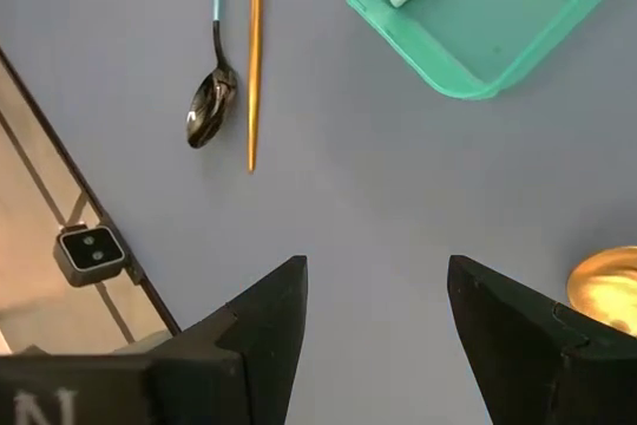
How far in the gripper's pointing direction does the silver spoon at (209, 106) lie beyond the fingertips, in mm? 180 mm
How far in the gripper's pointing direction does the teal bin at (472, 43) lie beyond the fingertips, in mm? 117 mm
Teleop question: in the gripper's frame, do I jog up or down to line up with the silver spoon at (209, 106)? up
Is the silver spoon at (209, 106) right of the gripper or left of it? left
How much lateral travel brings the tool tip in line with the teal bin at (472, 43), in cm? 5.2 cm to the right
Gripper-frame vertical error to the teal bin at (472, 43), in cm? 6.6 cm up
